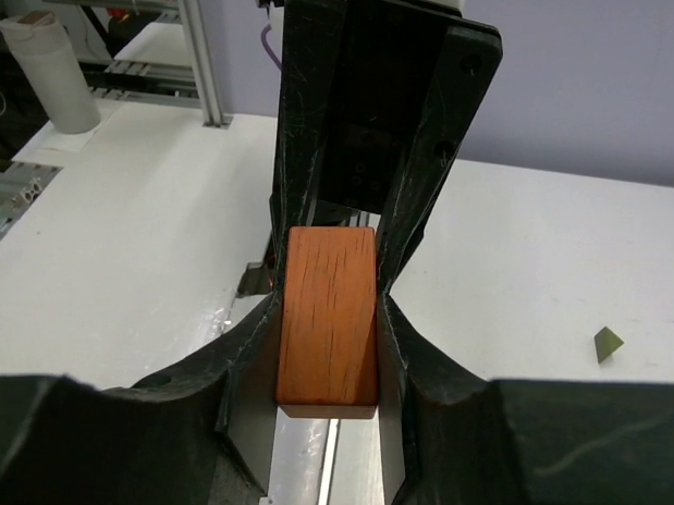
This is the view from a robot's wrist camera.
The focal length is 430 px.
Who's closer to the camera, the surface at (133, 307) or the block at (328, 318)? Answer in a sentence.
Of the surface at (133, 307) and the block at (328, 318), the camera is closer to the block at (328, 318).
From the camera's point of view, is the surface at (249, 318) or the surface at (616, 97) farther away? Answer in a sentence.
Of the two, the surface at (616, 97) and the surface at (249, 318), the farther is the surface at (616, 97).
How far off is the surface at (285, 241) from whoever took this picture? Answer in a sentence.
From the lens, the surface at (285, 241) is about 17 cm away.
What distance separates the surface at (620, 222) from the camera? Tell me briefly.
The surface at (620, 222) is at a depth of 69 cm.
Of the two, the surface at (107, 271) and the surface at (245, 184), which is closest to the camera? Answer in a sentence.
Depth-wise, of the surface at (107, 271) and the surface at (245, 184), the nearer is the surface at (107, 271).
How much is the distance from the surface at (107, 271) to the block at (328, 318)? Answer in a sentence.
The distance separating the surface at (107, 271) and the block at (328, 318) is roughly 56 cm.
